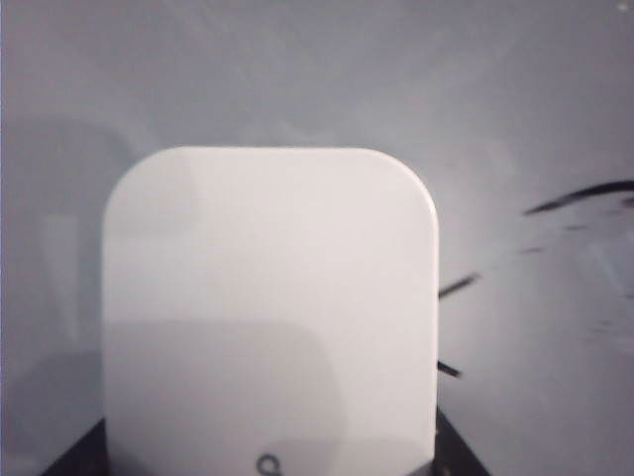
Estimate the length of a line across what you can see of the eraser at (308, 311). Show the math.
Actual size: about 6.3 cm
Edges: (102, 311), (438, 311)
Apparent size = 438 - 102 = 336 px
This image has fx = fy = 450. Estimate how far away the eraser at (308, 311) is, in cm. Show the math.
Depth = focal length * actual size / apparent size = 450 * 6.3 / 336 = 8.4 cm
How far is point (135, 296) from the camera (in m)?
0.085
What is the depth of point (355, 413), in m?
0.087
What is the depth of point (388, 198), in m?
0.087
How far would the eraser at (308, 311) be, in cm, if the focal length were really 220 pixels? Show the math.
Depth = focal length * actual size / apparent size = 220 * 6.3 / 336 = 4.1 cm
